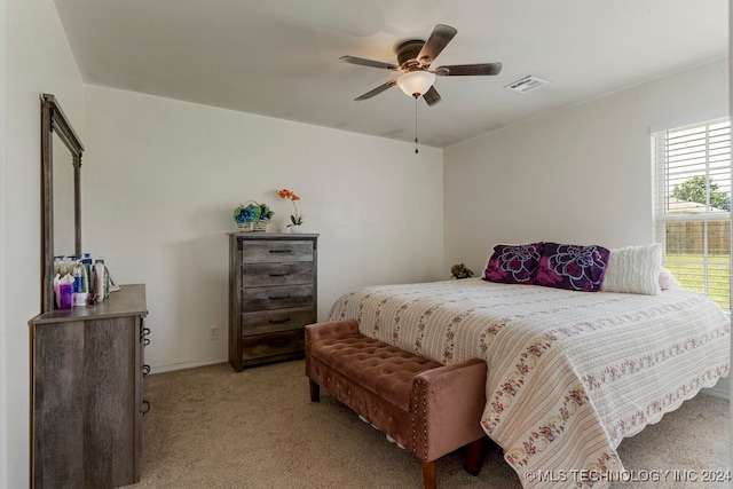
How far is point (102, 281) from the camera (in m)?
2.05
